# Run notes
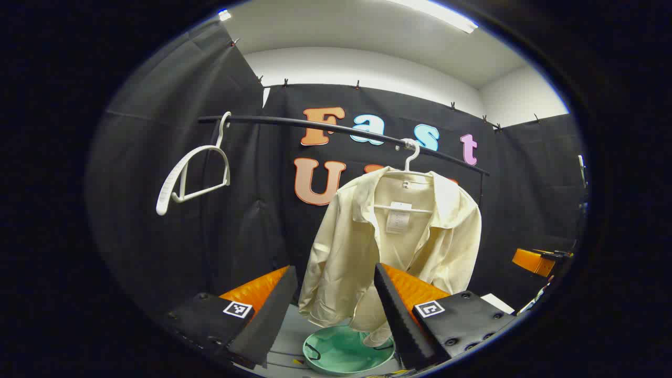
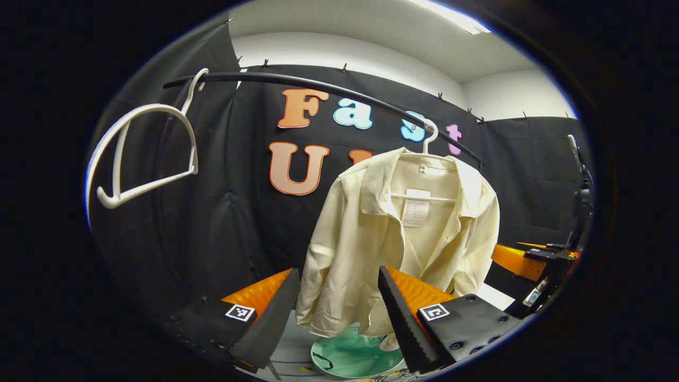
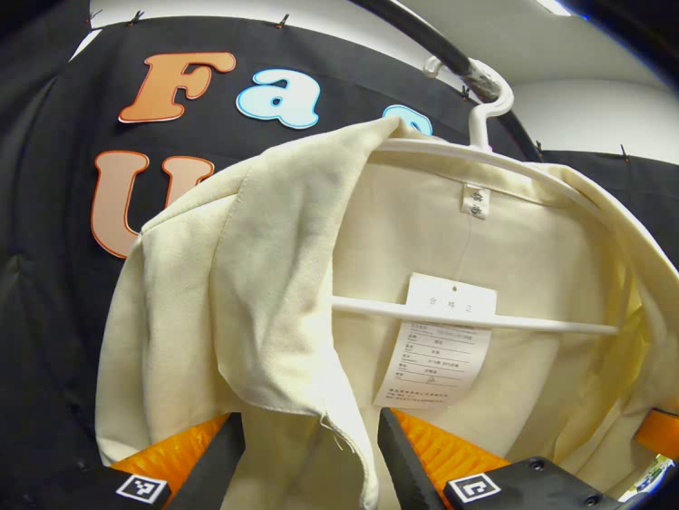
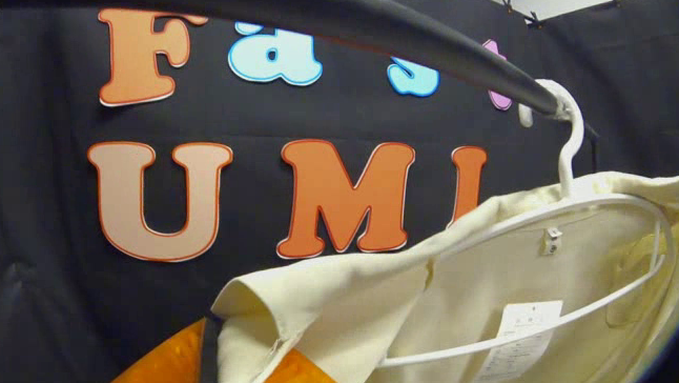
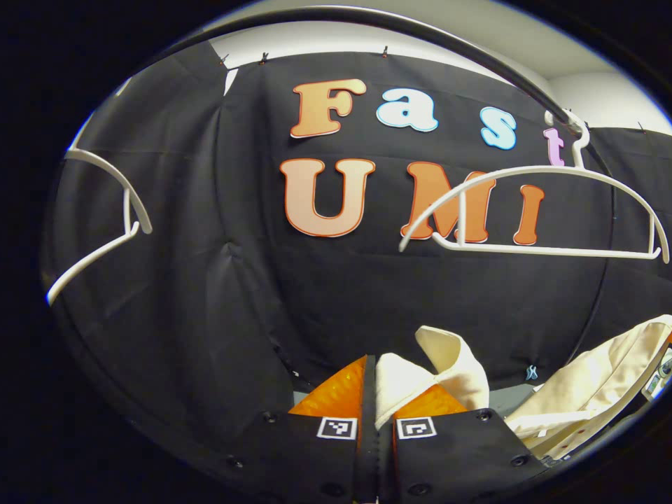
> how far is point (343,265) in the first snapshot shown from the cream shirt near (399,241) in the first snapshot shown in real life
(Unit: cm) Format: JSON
{"answer_cm": 17}
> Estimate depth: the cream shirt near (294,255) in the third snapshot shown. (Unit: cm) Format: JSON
{"answer_cm": 12}
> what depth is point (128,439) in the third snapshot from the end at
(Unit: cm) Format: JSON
{"answer_cm": 12}
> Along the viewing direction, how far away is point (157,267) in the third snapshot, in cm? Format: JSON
{"answer_cm": 12}
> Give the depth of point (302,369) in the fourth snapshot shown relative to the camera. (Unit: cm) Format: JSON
{"answer_cm": 11}
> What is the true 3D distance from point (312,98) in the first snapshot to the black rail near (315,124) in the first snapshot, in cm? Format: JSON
{"answer_cm": 94}
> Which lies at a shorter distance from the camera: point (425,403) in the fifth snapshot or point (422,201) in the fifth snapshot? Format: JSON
{"answer": "point (425,403) in the fifth snapshot"}
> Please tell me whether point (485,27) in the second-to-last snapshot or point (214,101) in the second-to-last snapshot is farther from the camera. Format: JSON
{"answer": "point (485,27) in the second-to-last snapshot"}
